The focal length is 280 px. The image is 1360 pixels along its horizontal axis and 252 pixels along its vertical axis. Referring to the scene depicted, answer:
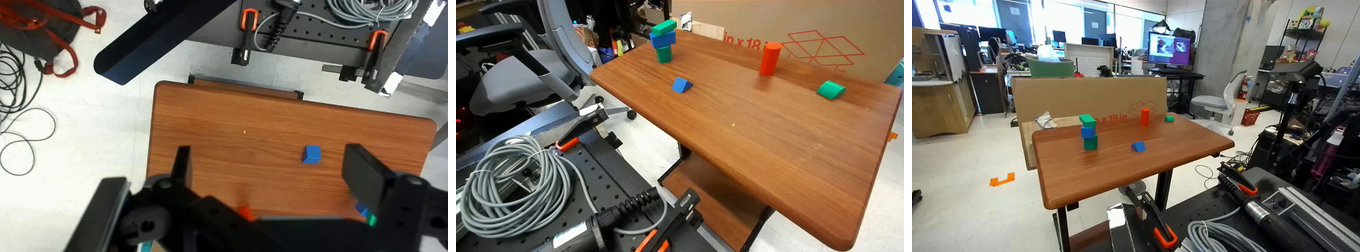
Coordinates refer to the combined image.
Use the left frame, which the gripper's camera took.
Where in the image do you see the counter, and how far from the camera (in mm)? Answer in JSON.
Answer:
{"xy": [214, 112], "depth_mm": 574}

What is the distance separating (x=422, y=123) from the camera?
23.66 inches

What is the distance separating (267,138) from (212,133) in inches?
4.57

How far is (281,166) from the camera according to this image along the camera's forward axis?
24.06 inches

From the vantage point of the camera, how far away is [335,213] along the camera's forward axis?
25.50 inches

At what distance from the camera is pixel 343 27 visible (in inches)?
21.68

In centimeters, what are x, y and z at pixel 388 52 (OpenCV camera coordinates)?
(33.2, -14.8, 56.7)

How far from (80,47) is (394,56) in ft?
4.04

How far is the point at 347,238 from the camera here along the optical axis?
0.288ft

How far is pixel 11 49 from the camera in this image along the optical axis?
1245 mm

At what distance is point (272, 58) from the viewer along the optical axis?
1288mm

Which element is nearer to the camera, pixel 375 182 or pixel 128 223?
pixel 128 223

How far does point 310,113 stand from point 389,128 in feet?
0.57

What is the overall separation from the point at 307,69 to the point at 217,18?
2.798 ft

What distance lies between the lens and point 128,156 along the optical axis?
1.43m

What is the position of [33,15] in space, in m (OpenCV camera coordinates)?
(-0.706, -0.410, 1.036)

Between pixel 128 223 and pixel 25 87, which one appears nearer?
pixel 128 223

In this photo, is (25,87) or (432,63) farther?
(25,87)
